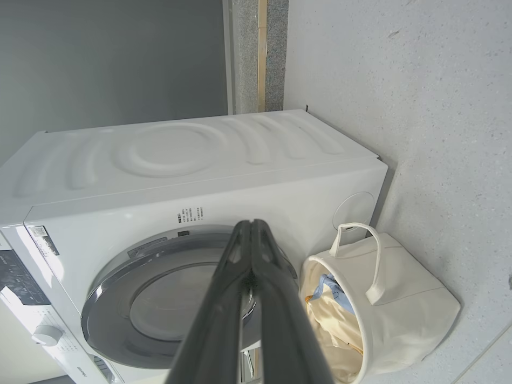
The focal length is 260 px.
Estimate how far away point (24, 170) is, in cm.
52.4
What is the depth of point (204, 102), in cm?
121.7
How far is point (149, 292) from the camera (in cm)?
57.9
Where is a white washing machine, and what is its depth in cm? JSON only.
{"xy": [91, 231], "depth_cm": 46.1}
